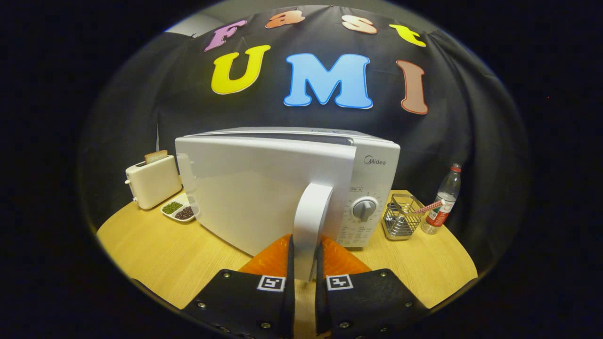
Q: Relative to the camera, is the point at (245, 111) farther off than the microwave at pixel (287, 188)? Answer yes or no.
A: Yes
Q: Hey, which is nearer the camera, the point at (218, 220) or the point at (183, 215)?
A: point at (218, 220)
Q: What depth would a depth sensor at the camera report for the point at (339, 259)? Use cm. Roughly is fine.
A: 10
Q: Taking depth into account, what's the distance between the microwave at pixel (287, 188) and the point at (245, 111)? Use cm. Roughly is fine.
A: 58
